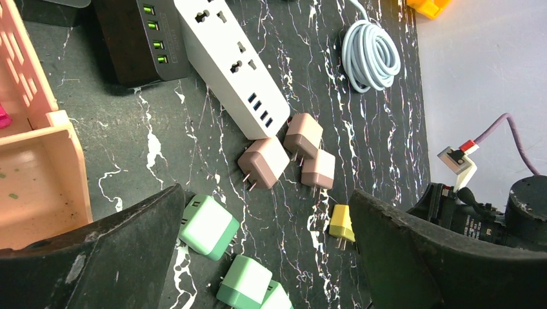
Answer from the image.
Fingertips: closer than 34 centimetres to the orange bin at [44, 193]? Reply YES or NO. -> YES
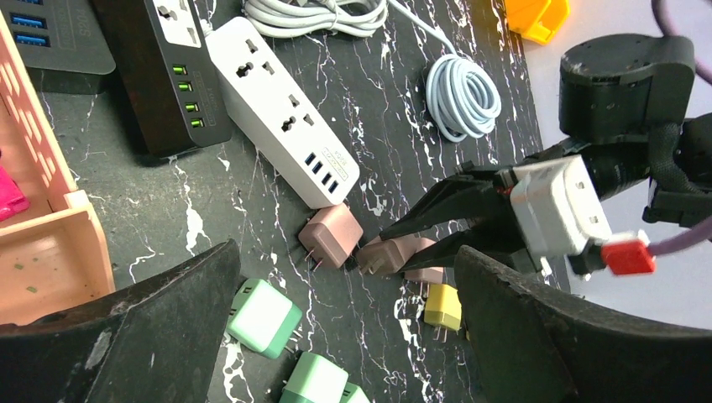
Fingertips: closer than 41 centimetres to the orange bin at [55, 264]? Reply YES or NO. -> YES
